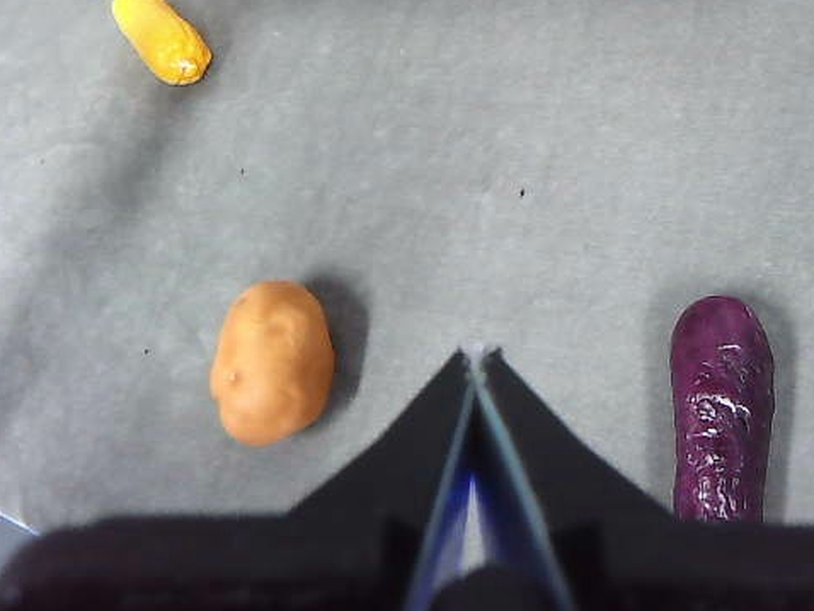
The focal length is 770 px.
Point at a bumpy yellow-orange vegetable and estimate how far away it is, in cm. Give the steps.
Location: (167, 43)
Edge pixels: (140, 53), (178, 16)
Size in pixels = √((178 - 140)² + (53 - 16)²) = 53 px
Physical size ≈ 4.0 cm
Depth = focal length × physical size / size in pixels = 770 × 4.0 / 53 = 58.1 cm
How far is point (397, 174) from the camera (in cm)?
48.5
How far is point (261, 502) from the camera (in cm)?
43.5
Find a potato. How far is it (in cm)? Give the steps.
Location: (273, 366)
Edge pixels: (254, 444), (294, 282)
Size in pixels = √((294 - 254)² + (444 - 282)²) = 167 px
Physical size ≈ 8.9 cm
Depth = focal length × physical size / size in pixels = 770 × 8.9 / 167 = 41.0 cm
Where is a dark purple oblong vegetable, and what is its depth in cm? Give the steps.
Location: (724, 368)
Edge pixels: (675, 410), (774, 407)
Size in pixels = √((774 - 675)² + (410 - 407)²) = 99 px
Physical size ≈ 4.1 cm
Depth = focal length × physical size / size in pixels = 770 × 4.1 / 99 = 31.9 cm
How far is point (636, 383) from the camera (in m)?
0.377
